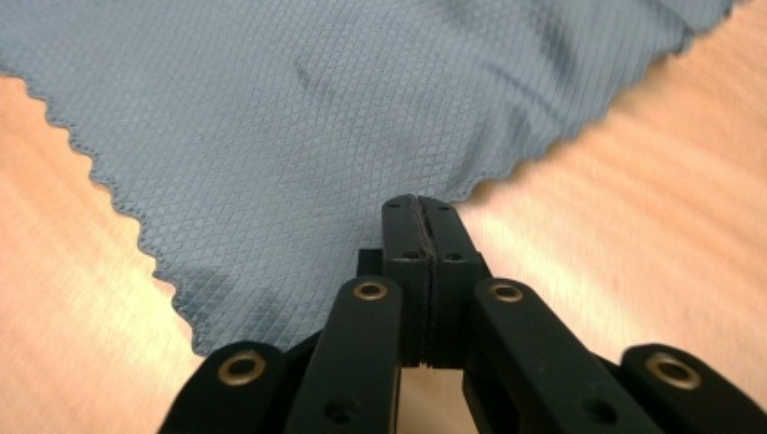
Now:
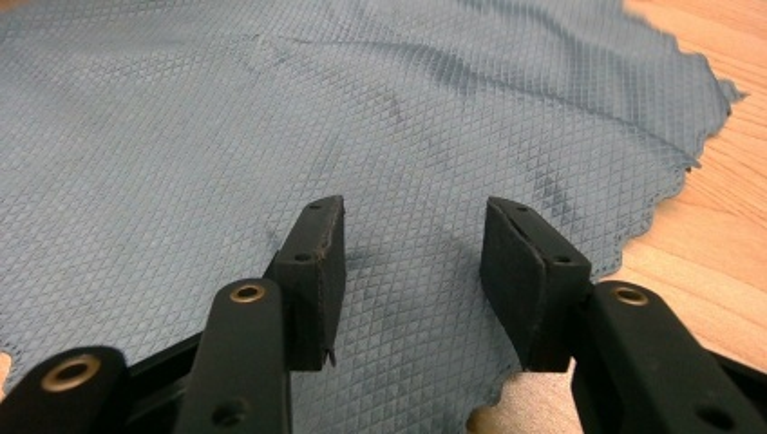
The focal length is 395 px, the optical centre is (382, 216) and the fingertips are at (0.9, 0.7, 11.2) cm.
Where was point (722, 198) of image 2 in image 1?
[708, 77]
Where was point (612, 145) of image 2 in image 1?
[621, 4]
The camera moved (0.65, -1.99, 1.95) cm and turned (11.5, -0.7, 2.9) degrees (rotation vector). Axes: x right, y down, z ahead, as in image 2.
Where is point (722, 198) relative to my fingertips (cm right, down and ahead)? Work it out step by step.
Same point in image 1: (708, 77)
Lens distortion: small
Without the rotation = (708, 77) rotated by (-11.5, 0.7, -2.9) degrees = (694, 145)
Shift in y = 145 - 198 = -53 px
Pixels from centre = 145 - 216 = -71 px
Depth = (focal length * move down - pixels from centre * move ahead) / shift = (395 * (-1.99) - (-71) * 1.95) / (-53) = (-786.05 - (-138.45)) / (-53) = -647.6 / (-53) = 12.2 cm
Right of the camera = (x - centre x) * depth / focal length = (722 - 382) * 12.2 / 395 = 10.5 cm
Down from the camera = (y - centre y) * depth / focal length = (198 - 216) * 12.2 / 395 = -0.6 cm
Offset = (right, down, depth) - fingertips = (10.5, -0.6, 12.2) - (0.9, 0.7, 11.2) = (9.6, -1.3, 1.0) cm
Would closing now pinch that exact spot? no
